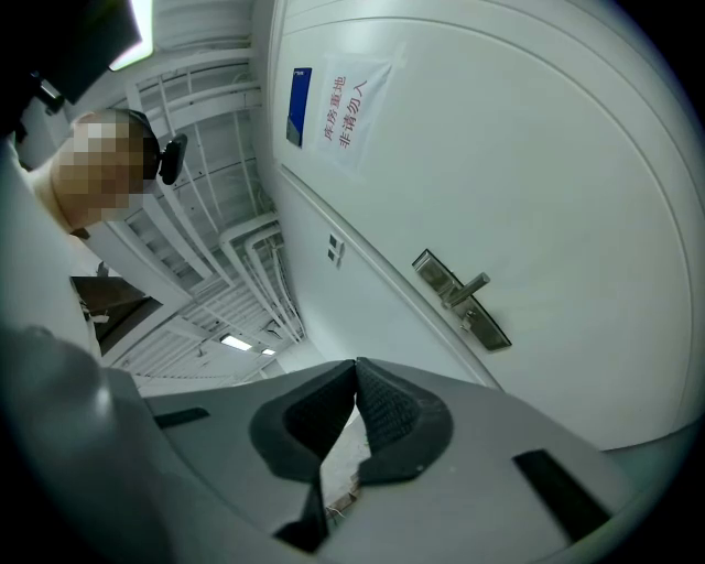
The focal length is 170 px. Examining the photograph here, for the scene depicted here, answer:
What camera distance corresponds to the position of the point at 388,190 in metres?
0.37

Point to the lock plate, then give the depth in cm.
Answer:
(463,299), 36.0 cm

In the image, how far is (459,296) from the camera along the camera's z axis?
1.189ft

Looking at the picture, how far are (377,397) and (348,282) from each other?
67.2 cm

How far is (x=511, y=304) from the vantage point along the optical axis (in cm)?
27.6

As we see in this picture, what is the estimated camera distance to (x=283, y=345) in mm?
3222

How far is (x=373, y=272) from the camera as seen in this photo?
575mm

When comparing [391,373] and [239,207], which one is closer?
[391,373]

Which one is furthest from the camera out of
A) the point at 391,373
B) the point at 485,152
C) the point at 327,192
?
the point at 327,192

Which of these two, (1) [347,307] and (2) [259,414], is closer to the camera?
(2) [259,414]

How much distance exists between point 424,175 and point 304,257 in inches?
33.39

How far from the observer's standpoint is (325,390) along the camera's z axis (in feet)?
0.25

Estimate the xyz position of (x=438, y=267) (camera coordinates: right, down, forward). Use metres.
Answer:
(0.197, -0.040, 0.373)

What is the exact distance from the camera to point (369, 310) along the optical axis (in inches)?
28.70

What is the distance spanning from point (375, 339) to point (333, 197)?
2.262 ft

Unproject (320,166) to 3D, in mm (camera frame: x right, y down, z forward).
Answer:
(-123, -395, 488)

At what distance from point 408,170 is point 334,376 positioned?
38.3 cm

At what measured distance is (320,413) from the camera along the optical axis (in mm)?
70
